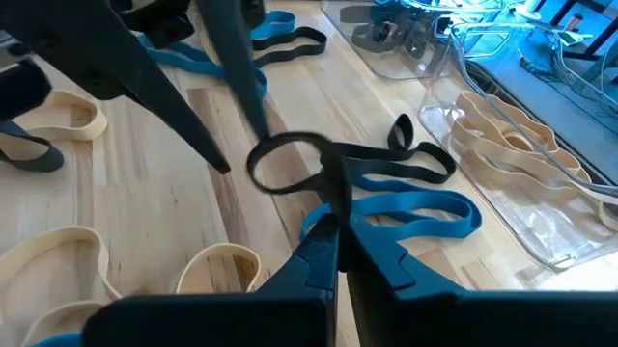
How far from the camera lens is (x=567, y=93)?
2448mm

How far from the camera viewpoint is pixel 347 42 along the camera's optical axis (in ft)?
1.55

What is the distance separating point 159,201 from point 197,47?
0.675ft

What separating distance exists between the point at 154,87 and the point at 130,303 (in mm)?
90

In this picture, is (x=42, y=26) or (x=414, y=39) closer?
(x=42, y=26)

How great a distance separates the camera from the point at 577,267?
29.0 cm

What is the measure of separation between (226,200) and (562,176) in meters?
0.35

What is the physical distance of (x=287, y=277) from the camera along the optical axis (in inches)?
2.47

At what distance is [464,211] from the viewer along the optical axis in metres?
0.28

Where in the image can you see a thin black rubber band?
(286, 140)

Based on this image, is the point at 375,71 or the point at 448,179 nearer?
the point at 448,179

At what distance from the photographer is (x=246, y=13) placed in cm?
13.9

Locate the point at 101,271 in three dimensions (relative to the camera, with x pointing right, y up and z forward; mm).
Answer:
(-136, -63, 198)

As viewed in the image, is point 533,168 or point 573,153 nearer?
point 533,168

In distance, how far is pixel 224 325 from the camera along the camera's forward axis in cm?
3.5

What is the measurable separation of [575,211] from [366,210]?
24.9cm

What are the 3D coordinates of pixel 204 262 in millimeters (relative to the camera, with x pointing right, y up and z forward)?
(-79, -64, 223)

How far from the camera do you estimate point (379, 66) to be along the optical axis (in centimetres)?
44.5
